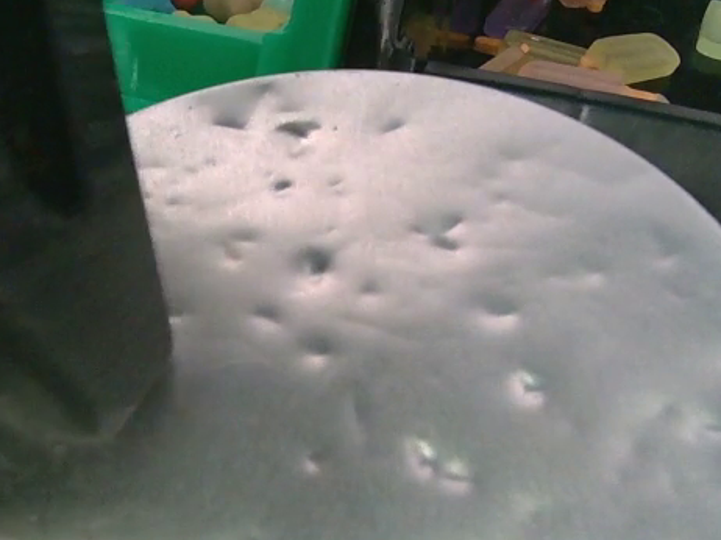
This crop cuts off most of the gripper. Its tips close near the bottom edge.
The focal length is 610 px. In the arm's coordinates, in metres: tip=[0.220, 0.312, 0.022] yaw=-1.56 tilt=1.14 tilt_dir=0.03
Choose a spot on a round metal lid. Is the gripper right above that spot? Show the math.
Round metal lid: pixel (486, 422)
Spot straight below the gripper: (332, 520)
Gap right in the picture ≈ 0.014 m
Gap up in the picture ≈ -0.011 m (measured parallel to the ground, though from here the point appears above the landing spot)
Picture right, in the arm's axes = (cos(yaw), sin(yaw)) = (cos(-1.56), sin(-1.56)) = (0.011, -1.000)
Picture up, in the arm's axes = (-sin(yaw), cos(yaw)) = (1.000, 0.011)
Move = gap right × picture right + gap up × picture up = 0.014 × (0.011, -1.000) + (-0.011) × (1.000, 0.011) = (-0.011, -0.014) m
New position = tip + move = (0.220, 0.312) + (-0.011, -0.014) = (0.209, 0.298) m
Length of the move = √((-0.011)² + (-0.014)²) = 0.018 m
Lined up (within 0.02 m)? 0.018 < 0.02, so yes
